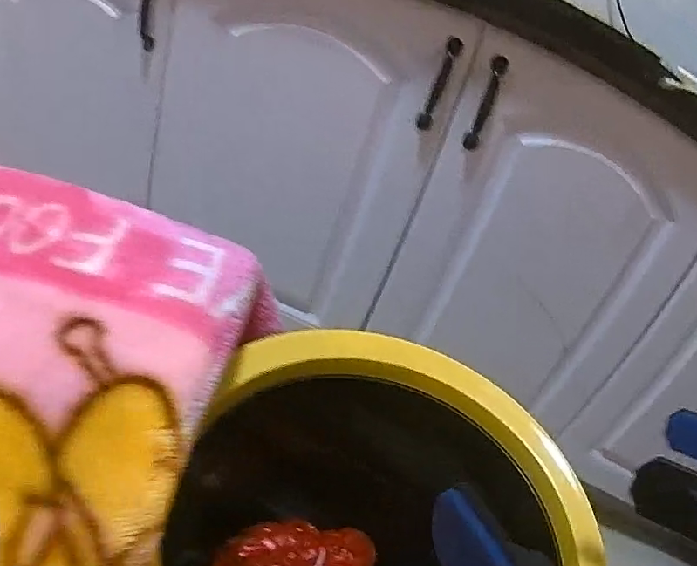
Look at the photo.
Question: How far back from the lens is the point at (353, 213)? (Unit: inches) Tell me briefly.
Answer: The estimated depth of the point at (353, 213) from the camera is 29.5 in.

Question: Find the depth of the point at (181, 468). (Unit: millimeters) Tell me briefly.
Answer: The range from the camera to the point at (181, 468) is 190 mm.

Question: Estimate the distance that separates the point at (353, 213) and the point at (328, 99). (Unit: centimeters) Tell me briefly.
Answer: Measured in 3D, the distance from the point at (353, 213) to the point at (328, 99) is 16.2 cm.

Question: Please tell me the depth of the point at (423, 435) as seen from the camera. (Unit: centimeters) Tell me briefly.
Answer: The point at (423, 435) is at a depth of 35.4 cm.

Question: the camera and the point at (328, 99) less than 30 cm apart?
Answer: no

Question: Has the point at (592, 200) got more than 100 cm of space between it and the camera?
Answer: no

